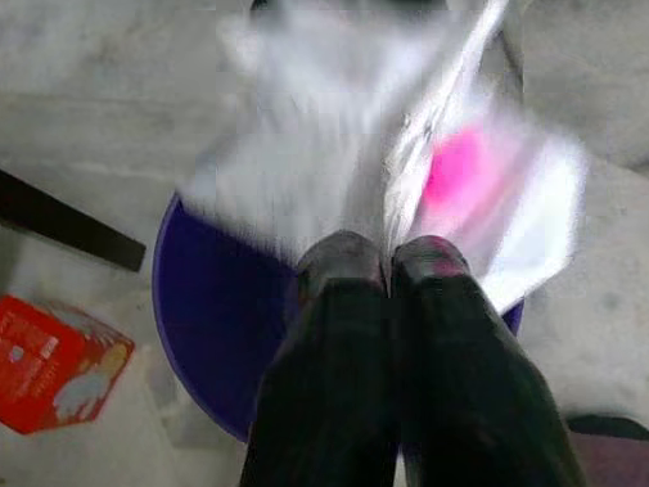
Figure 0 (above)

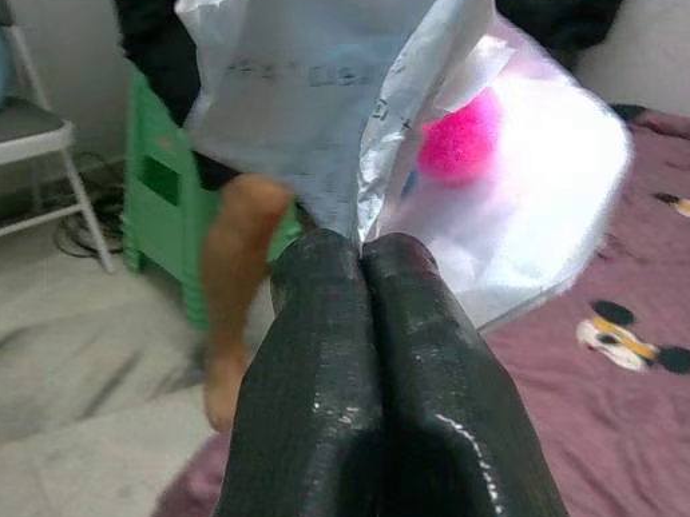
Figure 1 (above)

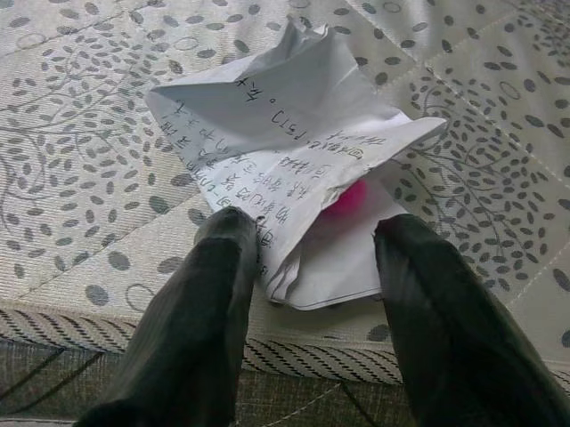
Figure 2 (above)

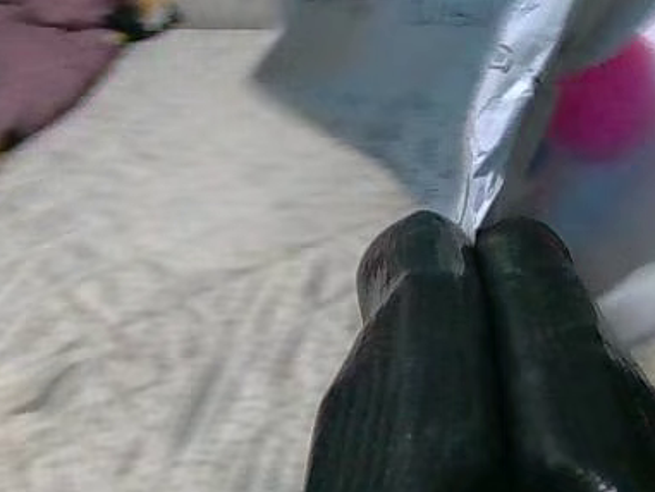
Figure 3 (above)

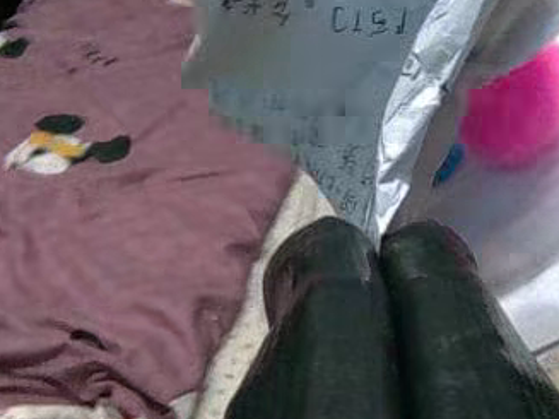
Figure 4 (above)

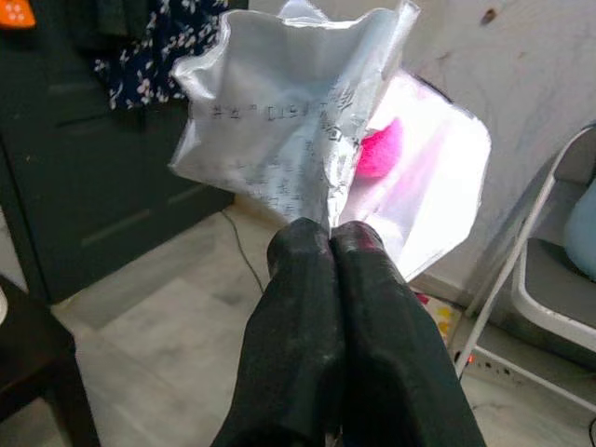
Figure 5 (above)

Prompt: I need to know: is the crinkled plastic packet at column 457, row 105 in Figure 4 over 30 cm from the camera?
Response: Nope

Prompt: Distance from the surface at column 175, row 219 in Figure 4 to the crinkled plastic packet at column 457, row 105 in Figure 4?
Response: 58.2 cm

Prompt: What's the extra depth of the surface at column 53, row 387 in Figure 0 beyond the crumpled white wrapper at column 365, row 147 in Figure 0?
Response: 41.5 cm

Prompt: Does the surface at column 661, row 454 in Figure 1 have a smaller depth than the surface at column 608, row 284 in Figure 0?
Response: Yep

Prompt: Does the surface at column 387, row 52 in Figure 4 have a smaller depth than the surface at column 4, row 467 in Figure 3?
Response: Yep

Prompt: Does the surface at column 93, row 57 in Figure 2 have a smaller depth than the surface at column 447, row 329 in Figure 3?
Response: Nope

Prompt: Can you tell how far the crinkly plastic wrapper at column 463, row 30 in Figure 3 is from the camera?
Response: 12.8 cm

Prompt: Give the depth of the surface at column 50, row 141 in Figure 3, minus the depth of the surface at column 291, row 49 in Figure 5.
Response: 95.0 cm

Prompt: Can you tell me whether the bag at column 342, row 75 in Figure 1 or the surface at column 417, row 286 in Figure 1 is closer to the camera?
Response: The surface at column 417, row 286 in Figure 1

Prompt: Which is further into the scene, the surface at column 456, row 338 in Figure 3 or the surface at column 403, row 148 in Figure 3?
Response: The surface at column 403, row 148 in Figure 3

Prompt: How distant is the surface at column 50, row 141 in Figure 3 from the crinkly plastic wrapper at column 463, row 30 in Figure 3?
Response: 103.7 cm

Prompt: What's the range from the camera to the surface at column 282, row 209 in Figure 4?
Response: 74.3 cm

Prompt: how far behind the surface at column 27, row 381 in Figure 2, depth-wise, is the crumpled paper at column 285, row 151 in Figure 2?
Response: 3.7 cm

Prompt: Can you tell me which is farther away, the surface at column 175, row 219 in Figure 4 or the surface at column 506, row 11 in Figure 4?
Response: The surface at column 175, row 219 in Figure 4

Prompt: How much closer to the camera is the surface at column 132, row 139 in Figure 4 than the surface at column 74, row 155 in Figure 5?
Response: 12.0 cm

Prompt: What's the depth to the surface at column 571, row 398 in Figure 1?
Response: 57.4 cm

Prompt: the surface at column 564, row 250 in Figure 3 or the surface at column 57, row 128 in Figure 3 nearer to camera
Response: The surface at column 564, row 250 in Figure 3

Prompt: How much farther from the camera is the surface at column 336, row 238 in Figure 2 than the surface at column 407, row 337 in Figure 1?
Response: 3.9 cm

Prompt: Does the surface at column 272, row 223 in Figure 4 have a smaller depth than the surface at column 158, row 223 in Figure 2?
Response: Nope

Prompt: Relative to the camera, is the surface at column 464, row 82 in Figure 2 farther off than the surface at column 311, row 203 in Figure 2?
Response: Yep

